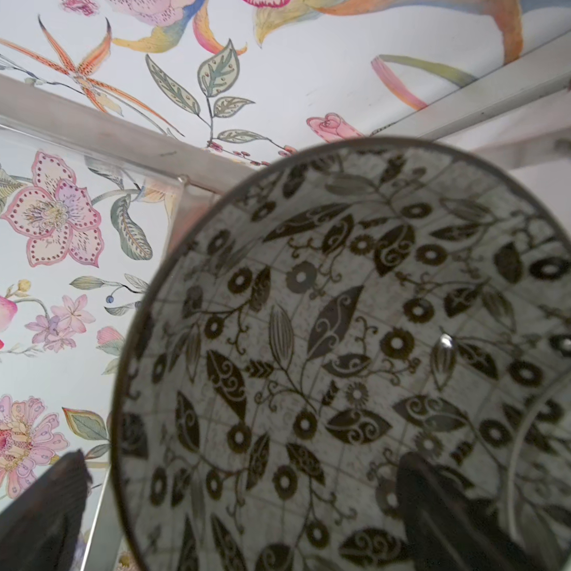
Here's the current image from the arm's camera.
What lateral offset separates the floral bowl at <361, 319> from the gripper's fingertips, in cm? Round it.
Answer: right 4 cm
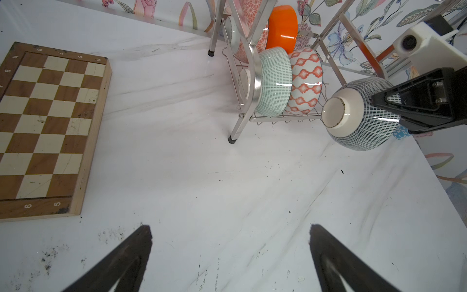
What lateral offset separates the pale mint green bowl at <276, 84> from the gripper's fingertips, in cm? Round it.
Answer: right 7 cm
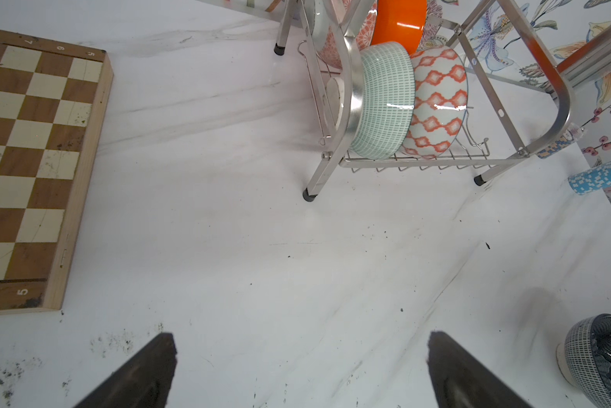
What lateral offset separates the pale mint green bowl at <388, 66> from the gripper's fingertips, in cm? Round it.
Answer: right 8 cm
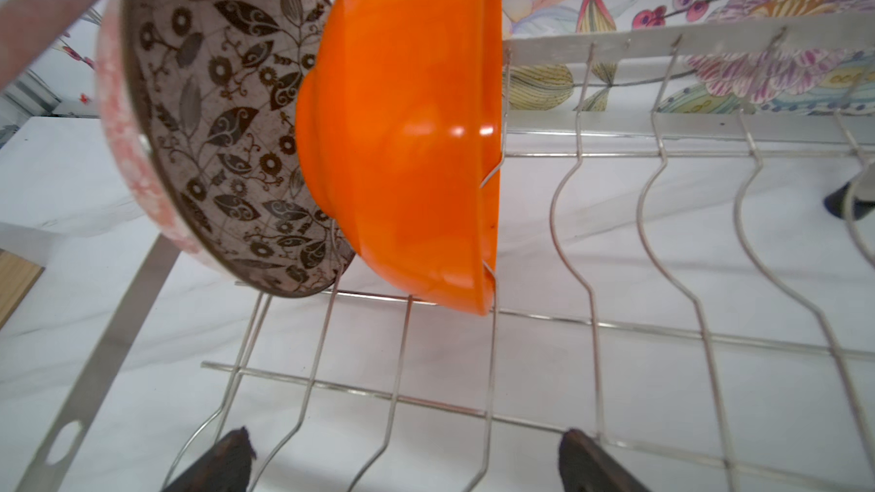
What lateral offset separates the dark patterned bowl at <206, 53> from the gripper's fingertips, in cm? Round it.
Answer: left 8 cm
